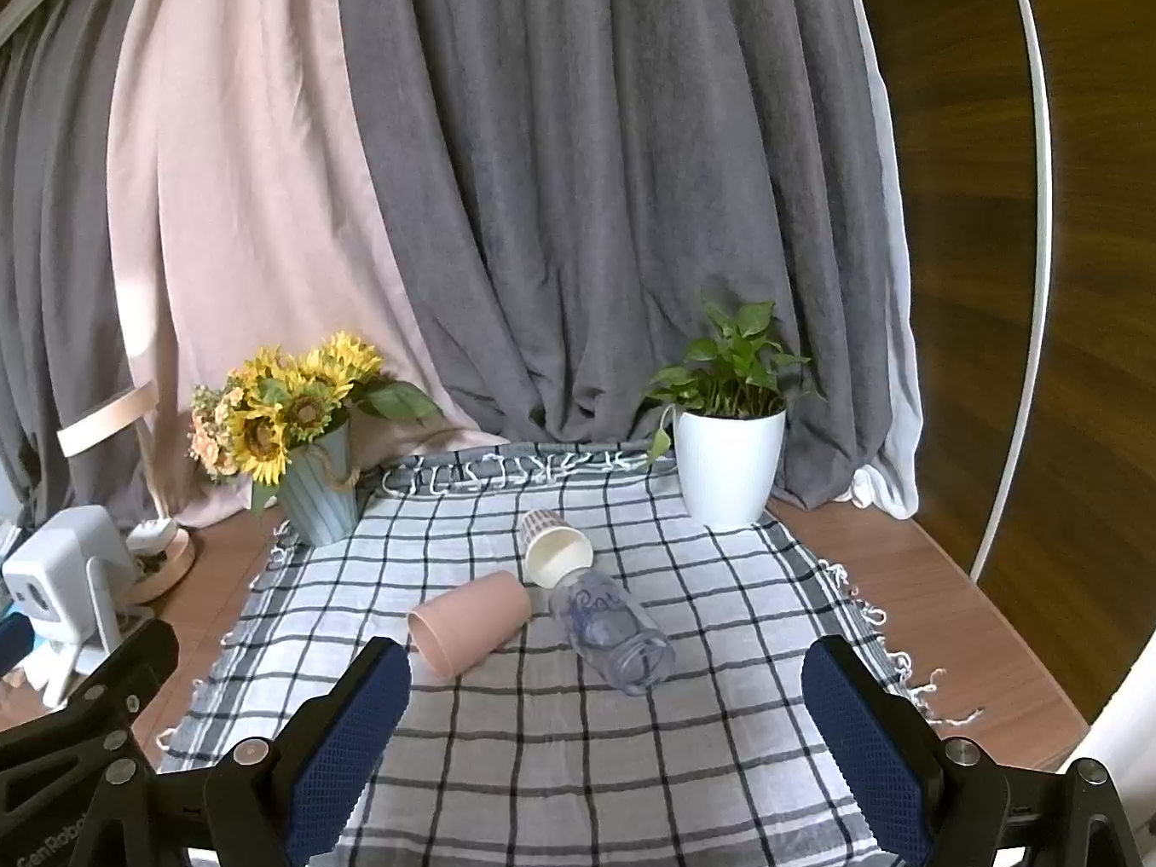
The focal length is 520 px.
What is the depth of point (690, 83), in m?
0.486
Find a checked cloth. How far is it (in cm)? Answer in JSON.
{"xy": [534, 805], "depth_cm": 33.5}
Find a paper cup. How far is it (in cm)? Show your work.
Pixel: (552, 547)
Opposite edges: (523, 559), (577, 530)
Size in pixels = sqrt((577 - 523)^2 + (559 - 530)^2) = 61 px
True size: about 6.4 cm
Depth = focal length * true size / size in pixels = 520 * 6.4 / 61 = 54.6 cm
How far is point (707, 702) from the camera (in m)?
0.413
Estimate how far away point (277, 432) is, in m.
0.486
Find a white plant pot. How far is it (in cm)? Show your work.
Pixel: (727, 459)
Opposite edges: (678, 472), (775, 471)
Size in pixels = sqrt((775 - 678)^2 + (472 - 471)^2) = 97 px
True size: about 11.9 cm
Depth = focal length * true size / size in pixels = 520 * 11.9 / 97 = 63.8 cm
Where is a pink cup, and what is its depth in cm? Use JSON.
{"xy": [458, 627], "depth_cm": 43.2}
